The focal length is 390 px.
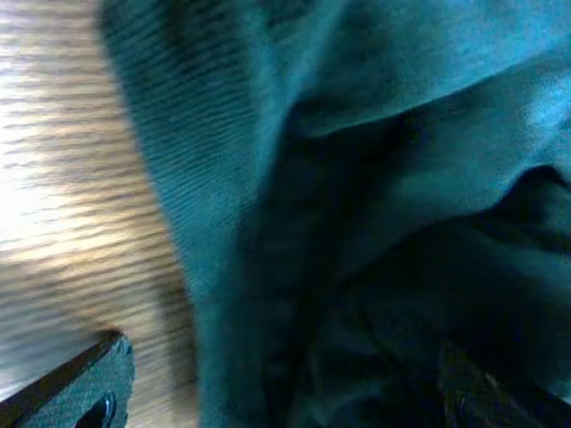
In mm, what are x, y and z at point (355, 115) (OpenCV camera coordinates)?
(14, -20, 78)

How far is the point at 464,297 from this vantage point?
0.089 m

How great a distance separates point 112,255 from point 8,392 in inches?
1.60

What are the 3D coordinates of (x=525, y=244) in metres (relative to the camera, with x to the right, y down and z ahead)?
(0.055, 0.007, 0.088)

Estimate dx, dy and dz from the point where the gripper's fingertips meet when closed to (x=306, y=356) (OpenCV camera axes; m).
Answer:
(0.006, 0.006, 0.012)

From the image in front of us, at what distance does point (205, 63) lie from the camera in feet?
0.207

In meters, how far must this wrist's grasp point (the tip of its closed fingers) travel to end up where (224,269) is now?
0.025

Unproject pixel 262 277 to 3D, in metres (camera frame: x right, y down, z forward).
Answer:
(-0.006, 0.016, 0.099)

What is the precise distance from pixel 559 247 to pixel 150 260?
94mm

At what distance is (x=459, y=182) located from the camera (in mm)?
89

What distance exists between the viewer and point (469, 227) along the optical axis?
94 mm

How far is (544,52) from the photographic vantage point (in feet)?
0.273

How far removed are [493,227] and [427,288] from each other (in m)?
0.022

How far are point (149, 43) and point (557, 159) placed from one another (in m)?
0.099

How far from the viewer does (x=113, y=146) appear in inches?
2.94

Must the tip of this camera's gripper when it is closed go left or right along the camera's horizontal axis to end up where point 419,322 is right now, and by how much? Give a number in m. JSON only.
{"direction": "right", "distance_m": 0.033}

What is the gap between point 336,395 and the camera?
0.100 metres

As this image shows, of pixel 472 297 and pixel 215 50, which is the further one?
pixel 472 297

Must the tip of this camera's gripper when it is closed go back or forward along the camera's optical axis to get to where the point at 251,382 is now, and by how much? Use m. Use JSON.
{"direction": "forward", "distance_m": 0.018}

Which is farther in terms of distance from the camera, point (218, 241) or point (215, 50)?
point (218, 241)

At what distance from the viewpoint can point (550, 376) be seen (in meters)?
0.077

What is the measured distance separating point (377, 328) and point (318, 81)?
0.200 feet

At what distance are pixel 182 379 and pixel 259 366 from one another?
2.3 cm

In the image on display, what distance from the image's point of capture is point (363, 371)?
0.097m
